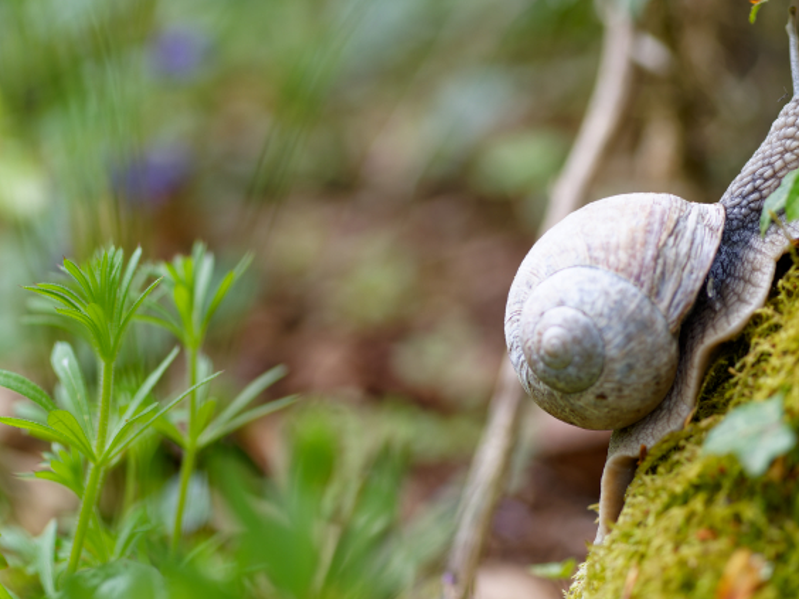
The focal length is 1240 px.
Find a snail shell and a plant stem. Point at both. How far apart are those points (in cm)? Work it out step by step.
Snail shell: at (611, 303), depth ≈ 21.0 cm
Plant stem: at (95, 466), depth ≈ 19.1 cm
Difference across the image ≈ 8.5 cm
Depth difference = 21.0 - 19.1 = 1.9 cm
Straight-line distance = √(difference across the image² + depth difference²) = √(8.5² + 1.9²) = 8.7 cm
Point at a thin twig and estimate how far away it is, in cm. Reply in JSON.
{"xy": [507, 384], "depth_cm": 29.6}
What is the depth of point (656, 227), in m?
0.22
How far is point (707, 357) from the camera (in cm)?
21.1
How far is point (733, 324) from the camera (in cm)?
20.7
